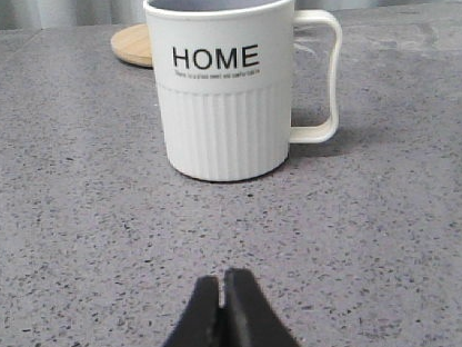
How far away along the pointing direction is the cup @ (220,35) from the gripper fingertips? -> Roughly 16.1 centimeters ahead of the tips.
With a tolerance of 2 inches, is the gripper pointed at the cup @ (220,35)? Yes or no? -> Yes
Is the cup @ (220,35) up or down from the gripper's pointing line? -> You'd move up.
